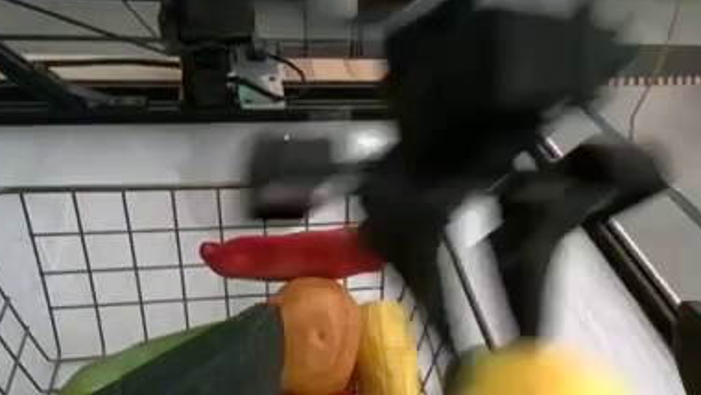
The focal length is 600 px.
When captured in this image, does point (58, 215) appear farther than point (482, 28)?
Yes

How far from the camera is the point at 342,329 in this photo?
349 millimetres

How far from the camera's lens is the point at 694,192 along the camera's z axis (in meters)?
2.286

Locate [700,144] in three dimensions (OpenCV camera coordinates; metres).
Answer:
(1.629, -0.250, 2.630)

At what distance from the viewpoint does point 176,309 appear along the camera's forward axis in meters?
0.474

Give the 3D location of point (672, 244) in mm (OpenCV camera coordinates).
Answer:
(1146, 165, 2007)

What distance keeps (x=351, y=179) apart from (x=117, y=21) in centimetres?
78.7

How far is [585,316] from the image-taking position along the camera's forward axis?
1.596 ft

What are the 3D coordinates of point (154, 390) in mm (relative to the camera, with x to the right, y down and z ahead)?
(-23, 23, 74)

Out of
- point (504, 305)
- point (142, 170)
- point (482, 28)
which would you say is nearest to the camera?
point (482, 28)

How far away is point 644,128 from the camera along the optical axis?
2.715m

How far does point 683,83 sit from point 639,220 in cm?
150.2

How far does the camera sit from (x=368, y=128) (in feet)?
2.368

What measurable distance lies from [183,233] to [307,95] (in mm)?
276

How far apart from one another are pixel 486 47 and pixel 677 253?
6.875ft

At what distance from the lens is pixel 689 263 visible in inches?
75.78

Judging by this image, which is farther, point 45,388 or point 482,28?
point 45,388

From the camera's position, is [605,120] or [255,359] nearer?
[255,359]

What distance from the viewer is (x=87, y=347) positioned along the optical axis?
0.439m

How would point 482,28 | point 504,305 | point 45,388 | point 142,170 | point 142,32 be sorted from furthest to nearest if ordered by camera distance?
point 142,32 > point 142,170 > point 45,388 > point 504,305 > point 482,28

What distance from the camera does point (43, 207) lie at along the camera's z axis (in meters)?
0.560

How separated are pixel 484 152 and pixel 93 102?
0.551 metres

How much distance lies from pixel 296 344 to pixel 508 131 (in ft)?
0.589
